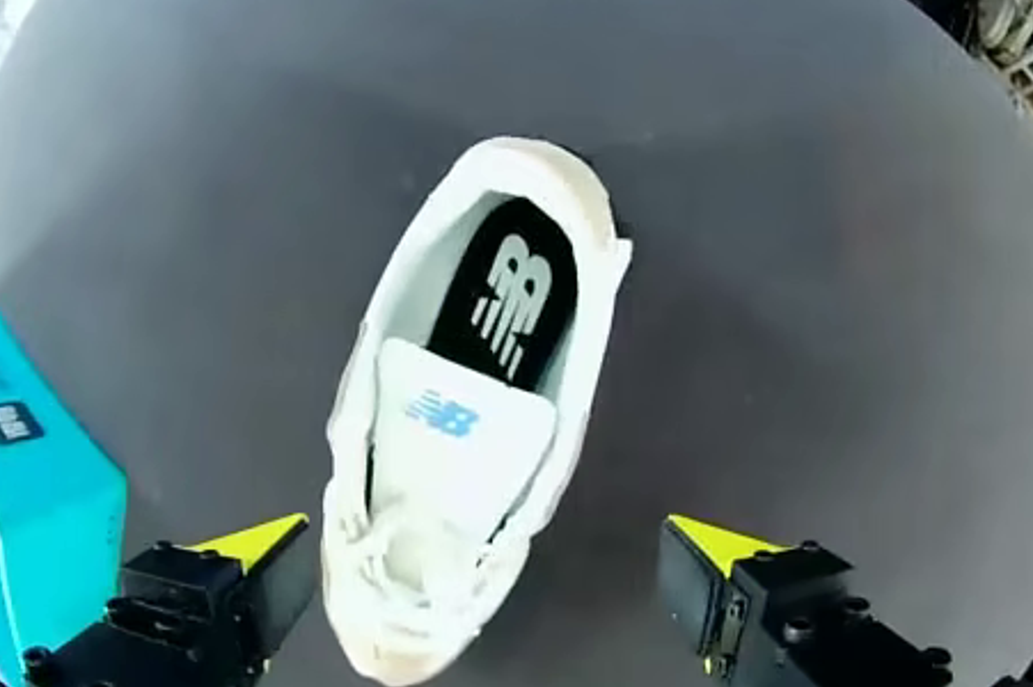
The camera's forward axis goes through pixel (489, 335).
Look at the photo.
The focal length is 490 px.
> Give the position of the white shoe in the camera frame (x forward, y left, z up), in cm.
(16.9, 0.8, -2.0)
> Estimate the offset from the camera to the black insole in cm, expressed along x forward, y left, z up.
(21.4, -0.8, 1.1)
